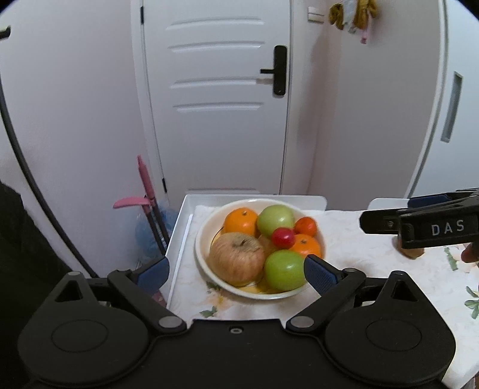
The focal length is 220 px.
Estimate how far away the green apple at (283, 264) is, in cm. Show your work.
Actual size ≈ 5.2 cm
Endpoints: (282, 249), (285, 291)
Apparent size = √((285 − 282)² + (291 − 249)²) = 42 px
Depth = focal length × actual size ÷ apparent size = 220 × 5.2 ÷ 42 = 27.2 cm
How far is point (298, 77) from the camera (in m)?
1.001
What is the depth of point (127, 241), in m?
1.046
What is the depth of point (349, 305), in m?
0.074
